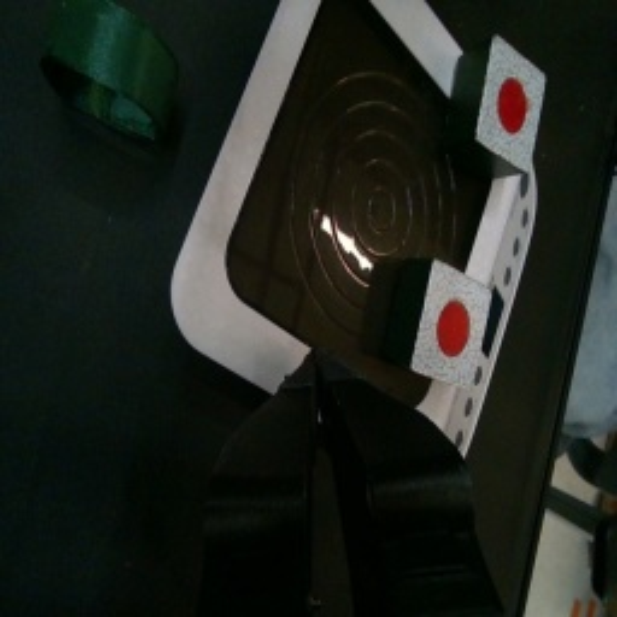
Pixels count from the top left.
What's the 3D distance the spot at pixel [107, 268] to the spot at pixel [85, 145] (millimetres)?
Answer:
approx. 37 millimetres
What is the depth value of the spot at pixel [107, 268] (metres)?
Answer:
approx. 0.151 metres
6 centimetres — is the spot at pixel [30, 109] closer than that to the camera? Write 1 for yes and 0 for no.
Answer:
0
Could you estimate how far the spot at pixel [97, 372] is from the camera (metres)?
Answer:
approx. 0.152 metres
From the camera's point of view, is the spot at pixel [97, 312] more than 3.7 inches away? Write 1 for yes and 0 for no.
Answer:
1
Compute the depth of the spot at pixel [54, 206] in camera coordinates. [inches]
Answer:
approx. 5.7 inches
